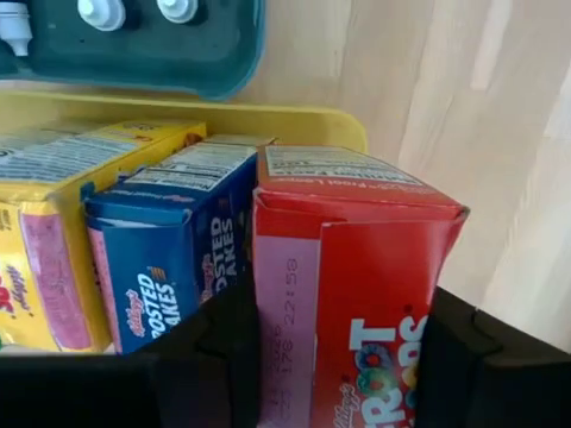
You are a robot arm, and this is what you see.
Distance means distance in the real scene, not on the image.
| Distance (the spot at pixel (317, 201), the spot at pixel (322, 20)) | 7.3 in. |
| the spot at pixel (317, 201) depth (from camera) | 2.8 in. |
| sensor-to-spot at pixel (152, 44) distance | 8.5 in. |
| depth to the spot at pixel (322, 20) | 8.6 in. |
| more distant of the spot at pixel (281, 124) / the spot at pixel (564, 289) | The spot at pixel (564, 289). |
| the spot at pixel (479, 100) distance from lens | 9.4 in. |
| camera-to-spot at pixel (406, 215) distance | 2.8 in. |
